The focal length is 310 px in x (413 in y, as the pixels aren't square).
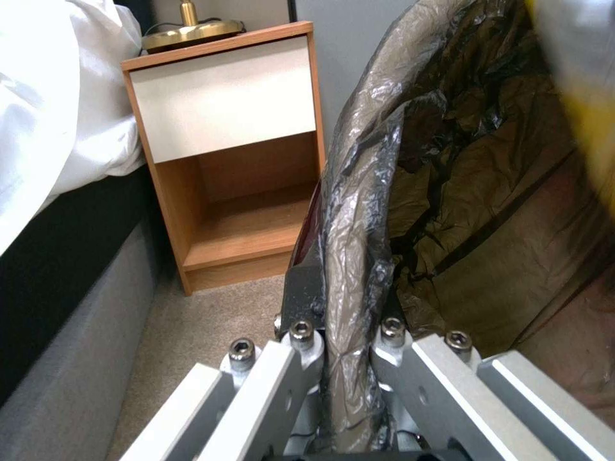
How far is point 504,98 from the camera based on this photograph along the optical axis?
17.5 centimetres

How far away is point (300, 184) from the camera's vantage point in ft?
3.30

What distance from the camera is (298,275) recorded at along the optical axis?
0.13 metres

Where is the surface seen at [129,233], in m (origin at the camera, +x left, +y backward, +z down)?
(0.369, -0.644, 0.001)

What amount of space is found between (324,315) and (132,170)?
0.66m

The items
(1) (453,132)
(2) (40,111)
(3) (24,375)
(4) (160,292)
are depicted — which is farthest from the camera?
(4) (160,292)

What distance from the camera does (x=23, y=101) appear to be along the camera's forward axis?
322 mm

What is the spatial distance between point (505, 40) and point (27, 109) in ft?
1.42

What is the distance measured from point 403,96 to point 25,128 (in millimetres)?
395

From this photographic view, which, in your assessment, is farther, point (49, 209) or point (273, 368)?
point (49, 209)

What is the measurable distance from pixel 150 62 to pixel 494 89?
0.61 metres

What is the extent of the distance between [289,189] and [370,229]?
0.90 m

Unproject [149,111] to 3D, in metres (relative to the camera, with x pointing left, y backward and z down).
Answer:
(0.317, -0.626, -0.184)

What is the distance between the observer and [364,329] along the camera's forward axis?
99 millimetres

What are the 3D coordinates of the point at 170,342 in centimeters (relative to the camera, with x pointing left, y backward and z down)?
(29.4, -66.8, 17.7)

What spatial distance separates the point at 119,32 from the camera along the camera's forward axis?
2.040 feet

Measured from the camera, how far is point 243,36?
0.59 metres

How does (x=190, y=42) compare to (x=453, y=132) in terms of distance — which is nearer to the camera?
(x=453, y=132)

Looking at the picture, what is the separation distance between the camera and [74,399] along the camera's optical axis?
0.44 meters

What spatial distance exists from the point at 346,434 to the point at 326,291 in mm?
33

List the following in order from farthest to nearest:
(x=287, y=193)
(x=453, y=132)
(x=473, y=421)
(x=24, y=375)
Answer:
(x=287, y=193)
(x=24, y=375)
(x=453, y=132)
(x=473, y=421)

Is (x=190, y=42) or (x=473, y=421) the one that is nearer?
(x=473, y=421)

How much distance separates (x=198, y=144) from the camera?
657 mm
